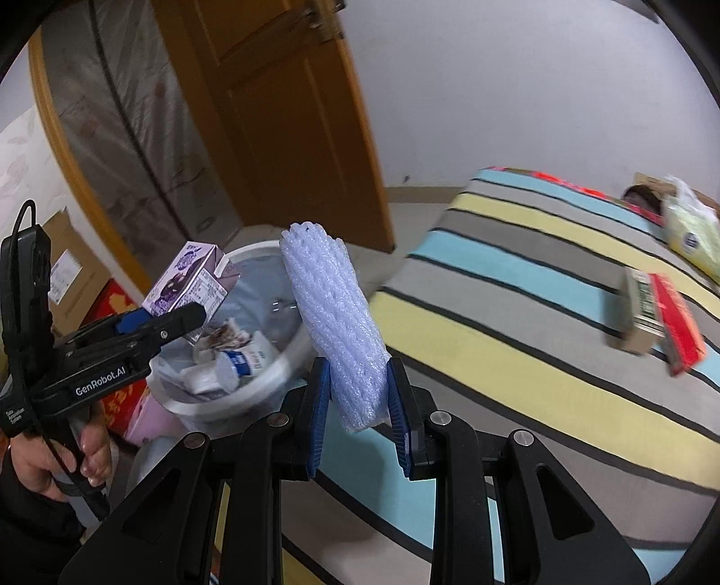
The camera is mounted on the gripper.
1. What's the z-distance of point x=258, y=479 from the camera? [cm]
Roughly 5.1 centimetres.
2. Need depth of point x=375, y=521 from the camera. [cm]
About 12.1 centimetres.
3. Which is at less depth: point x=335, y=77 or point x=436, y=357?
Point x=436, y=357 is closer to the camera.
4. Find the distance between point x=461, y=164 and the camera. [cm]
About 108.3 centimetres from the camera.
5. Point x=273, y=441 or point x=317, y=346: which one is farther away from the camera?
That would be point x=317, y=346.
